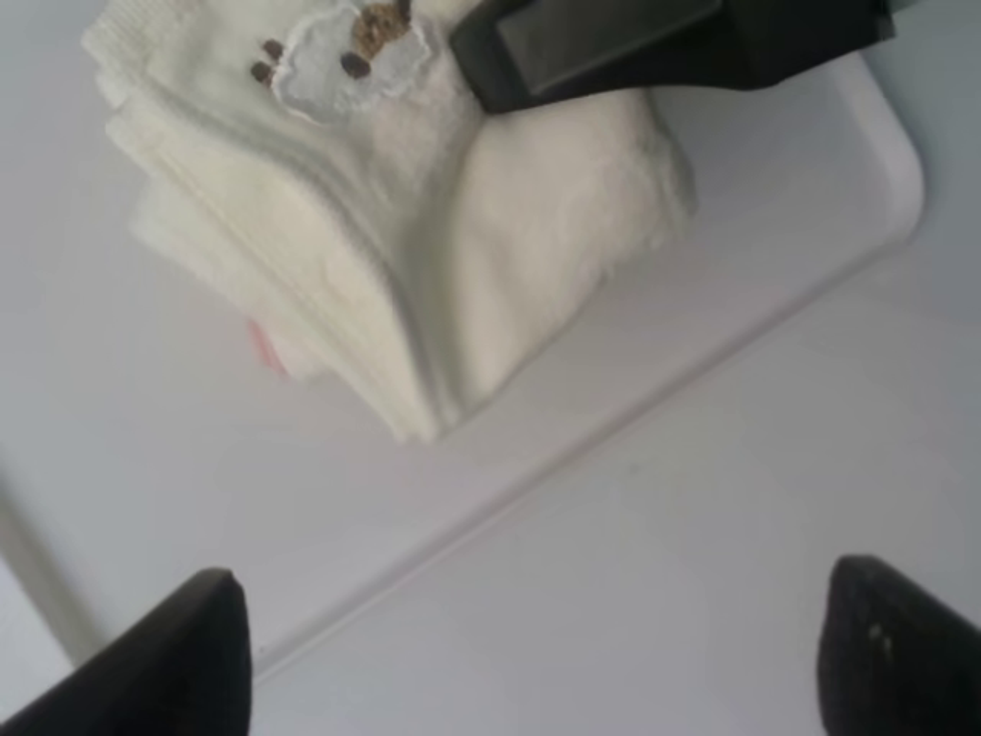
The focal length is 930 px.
In the left-right direction, the tray seen at x=767, y=275 is displaced from the claw by 4.2 inches to the right.
The up/down offset of the cream-white towel seen at x=397, y=230 from the tool axis, in the gripper frame, is 0.3 inches up.
The camera's distance to the cream-white towel seen at x=397, y=230 comes out to 10.7 inches.
